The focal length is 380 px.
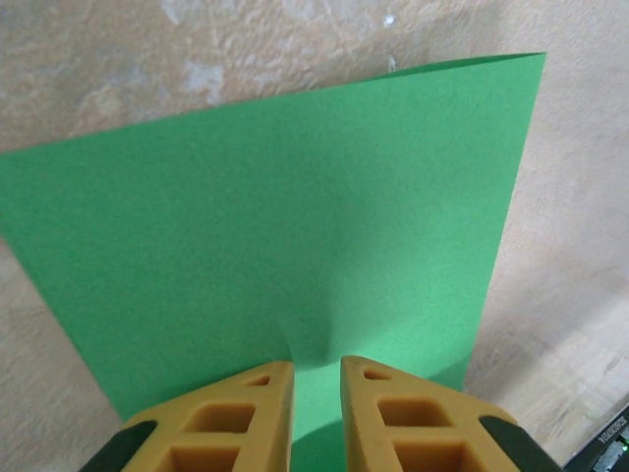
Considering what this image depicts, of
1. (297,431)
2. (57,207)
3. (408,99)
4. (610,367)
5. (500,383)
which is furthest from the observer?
(610,367)

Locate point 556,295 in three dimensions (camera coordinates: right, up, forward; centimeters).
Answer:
(10.6, -2.7, 16.4)

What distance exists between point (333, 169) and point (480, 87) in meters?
0.039

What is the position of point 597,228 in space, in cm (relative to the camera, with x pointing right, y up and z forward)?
(11.9, 0.2, 15.7)

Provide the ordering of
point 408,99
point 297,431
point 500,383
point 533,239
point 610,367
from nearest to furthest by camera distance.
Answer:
point 408,99
point 297,431
point 533,239
point 500,383
point 610,367

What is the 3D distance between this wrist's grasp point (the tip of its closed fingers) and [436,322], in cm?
4.1

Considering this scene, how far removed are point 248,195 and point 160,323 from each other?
0.027 metres

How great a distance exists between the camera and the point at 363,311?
0.302 feet

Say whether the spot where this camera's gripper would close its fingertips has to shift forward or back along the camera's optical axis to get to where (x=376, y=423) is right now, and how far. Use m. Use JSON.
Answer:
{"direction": "back", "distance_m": 0.032}

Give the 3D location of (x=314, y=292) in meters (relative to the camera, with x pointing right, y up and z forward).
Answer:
(0.001, -0.012, 0.081)

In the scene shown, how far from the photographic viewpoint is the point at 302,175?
2.66 inches

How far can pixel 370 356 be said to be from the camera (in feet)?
0.336

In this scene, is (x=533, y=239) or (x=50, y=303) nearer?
(x=50, y=303)

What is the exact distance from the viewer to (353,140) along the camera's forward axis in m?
0.070

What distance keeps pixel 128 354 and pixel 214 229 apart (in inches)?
1.06

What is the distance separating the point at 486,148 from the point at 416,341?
0.057 m

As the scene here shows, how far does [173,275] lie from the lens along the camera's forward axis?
2.52 inches

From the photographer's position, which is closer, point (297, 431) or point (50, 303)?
point (50, 303)

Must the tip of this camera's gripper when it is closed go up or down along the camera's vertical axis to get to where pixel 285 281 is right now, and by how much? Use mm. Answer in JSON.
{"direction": "up", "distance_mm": 25}

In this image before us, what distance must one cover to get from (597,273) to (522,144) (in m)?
0.123

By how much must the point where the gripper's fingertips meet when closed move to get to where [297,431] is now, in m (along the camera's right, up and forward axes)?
(-0.004, -0.019, 0.009)

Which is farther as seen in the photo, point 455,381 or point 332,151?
point 455,381

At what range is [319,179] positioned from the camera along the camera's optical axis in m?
0.070

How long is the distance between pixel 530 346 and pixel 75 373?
0.179 m

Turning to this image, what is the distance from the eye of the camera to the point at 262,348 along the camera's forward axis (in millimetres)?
82

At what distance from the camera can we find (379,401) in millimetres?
70

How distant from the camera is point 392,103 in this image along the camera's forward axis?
0.071 meters
